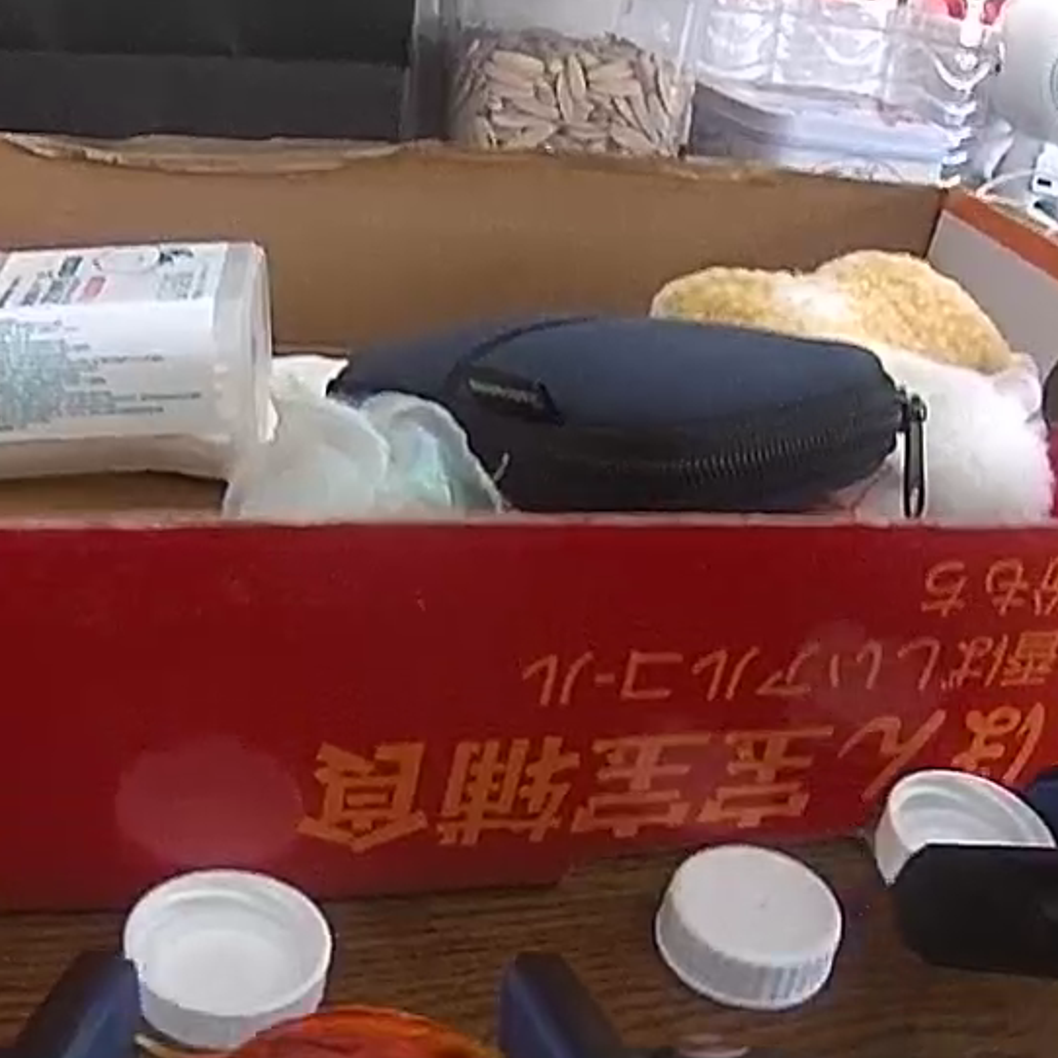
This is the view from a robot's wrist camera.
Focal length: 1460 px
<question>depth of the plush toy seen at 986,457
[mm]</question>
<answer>Approx. 263 mm.</answer>
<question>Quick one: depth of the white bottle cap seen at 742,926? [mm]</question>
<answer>Approx. 217 mm.</answer>
